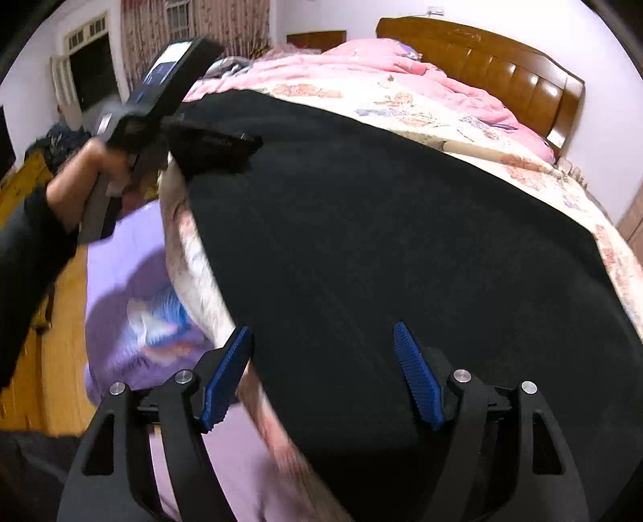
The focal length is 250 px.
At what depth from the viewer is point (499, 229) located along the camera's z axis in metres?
0.17

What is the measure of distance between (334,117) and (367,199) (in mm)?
155

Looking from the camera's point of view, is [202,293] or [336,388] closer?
[336,388]

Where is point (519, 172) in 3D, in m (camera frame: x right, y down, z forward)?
(0.290, -0.139, 0.262)

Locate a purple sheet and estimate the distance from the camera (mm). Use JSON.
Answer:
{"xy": [128, 257], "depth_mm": 285}

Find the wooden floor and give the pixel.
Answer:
[60,342]

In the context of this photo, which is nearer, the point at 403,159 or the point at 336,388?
the point at 336,388

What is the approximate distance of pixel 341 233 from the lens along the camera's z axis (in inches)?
6.61

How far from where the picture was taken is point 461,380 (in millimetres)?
66

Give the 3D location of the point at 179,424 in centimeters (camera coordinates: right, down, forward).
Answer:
(-3.9, 4.3, 4.9)

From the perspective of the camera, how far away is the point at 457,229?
0.17m

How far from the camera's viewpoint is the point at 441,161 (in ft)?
0.69

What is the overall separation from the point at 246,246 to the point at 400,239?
0.10 m

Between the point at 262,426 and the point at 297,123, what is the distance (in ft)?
0.99

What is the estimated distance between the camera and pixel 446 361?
0.262 feet

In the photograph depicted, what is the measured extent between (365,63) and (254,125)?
114.0 cm

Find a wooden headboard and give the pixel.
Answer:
[502,68]

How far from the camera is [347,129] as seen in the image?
25.3cm

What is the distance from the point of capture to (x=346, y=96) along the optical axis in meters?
0.45

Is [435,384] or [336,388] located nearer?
[435,384]
